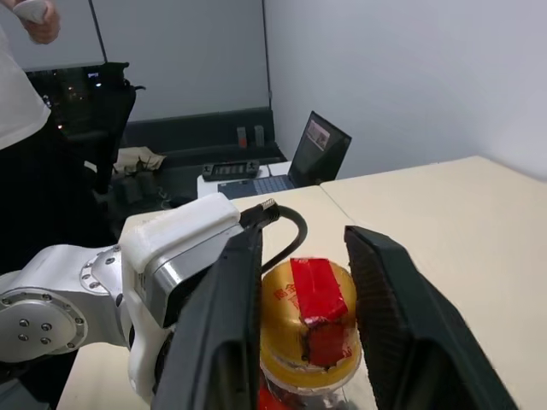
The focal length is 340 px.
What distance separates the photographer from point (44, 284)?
0.204 metres

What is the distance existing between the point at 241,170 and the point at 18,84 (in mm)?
619

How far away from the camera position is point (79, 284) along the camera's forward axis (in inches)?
8.04

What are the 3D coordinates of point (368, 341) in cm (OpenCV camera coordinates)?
(2.4, 3.3, 8.1)

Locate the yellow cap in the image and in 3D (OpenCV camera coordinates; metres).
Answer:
(309, 321), at (0.009, 0.027, 0.080)

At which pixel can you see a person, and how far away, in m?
[21,77], 0.693 m

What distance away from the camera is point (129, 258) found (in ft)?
0.403

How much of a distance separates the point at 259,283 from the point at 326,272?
22mm

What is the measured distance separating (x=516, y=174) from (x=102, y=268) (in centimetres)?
78.8

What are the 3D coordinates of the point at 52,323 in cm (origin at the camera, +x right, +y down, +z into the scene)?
(-13.9, 7.3, 20.8)

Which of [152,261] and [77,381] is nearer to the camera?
[152,261]

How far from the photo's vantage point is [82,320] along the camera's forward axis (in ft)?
0.690

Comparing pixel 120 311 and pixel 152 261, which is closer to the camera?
pixel 152 261

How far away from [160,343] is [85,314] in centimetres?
9.2

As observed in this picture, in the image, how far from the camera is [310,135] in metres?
0.994

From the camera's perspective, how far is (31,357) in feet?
0.726

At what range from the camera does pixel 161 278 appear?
0.371ft

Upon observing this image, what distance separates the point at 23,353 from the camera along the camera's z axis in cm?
21.7

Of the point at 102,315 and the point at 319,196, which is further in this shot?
the point at 319,196
